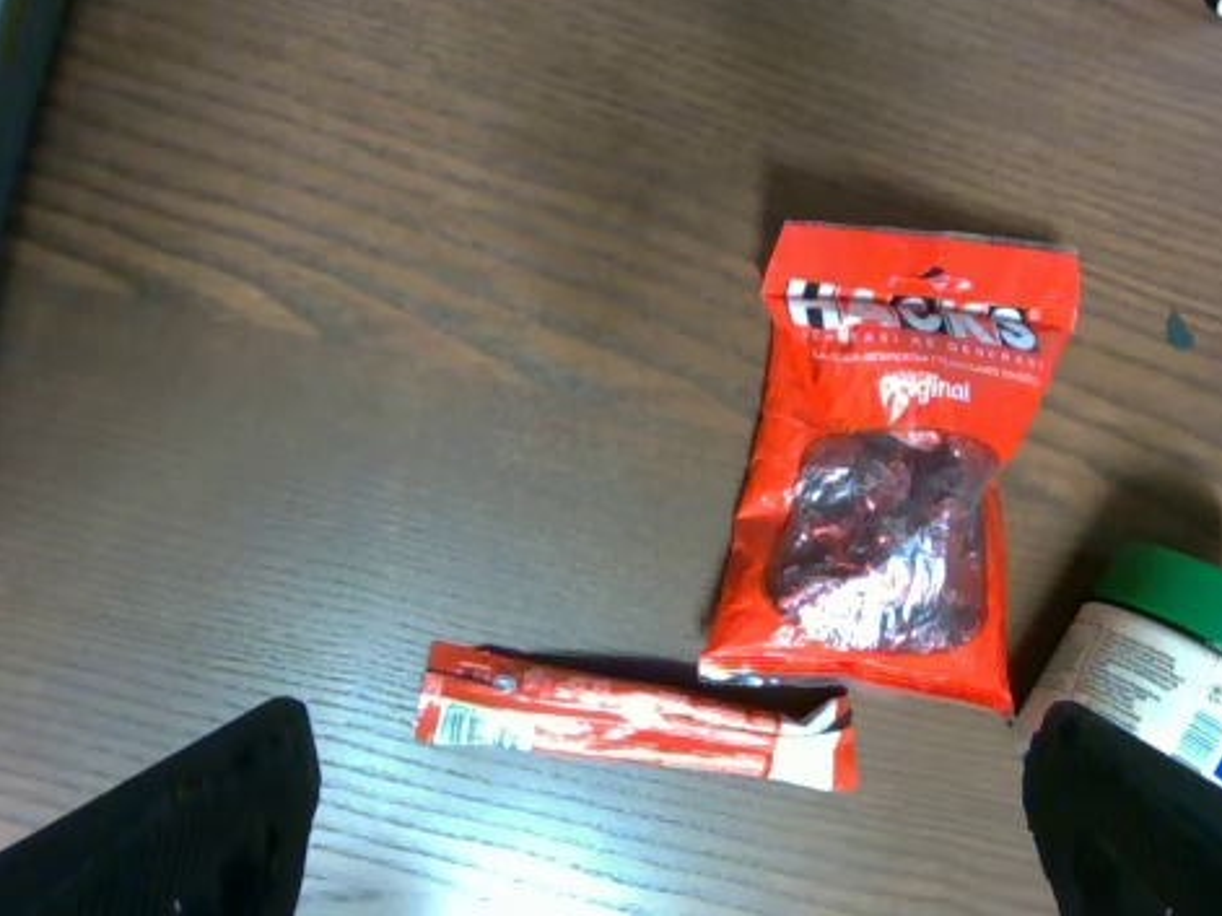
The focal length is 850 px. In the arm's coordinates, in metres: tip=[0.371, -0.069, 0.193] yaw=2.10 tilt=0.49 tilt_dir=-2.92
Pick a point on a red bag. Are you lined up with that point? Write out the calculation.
Red bag: pixel (922, 317)
Going straight down, the gripper lands at: (572, 550)
Offset right in the image ≈ 0.112 m
Offset up in the image ≈ 0.079 m
Image right, in the arm's axes = (cos(yaw), sin(yaw)) = (cos(2.10), sin(2.10)) = (-0.505, 0.863)
Image up, in the arm's axes = (-sin(yaw), cos(yaw)) = (-0.863, -0.505)
Move = offset right · image right + offset up · image up = 0.112 · (-0.505, 0.863) + 0.079 · (-0.863, -0.505) = (-0.125, 0.057) m
New position = tip + move = (0.371, -0.069) + (-0.125, 0.057) = (0.246, -0.012) m
Length of the move = √((-0.125)² + 0.057²) = 0.137 m
Lined up (within 0.02 m)? 0.137 ≥ 0.02, so no
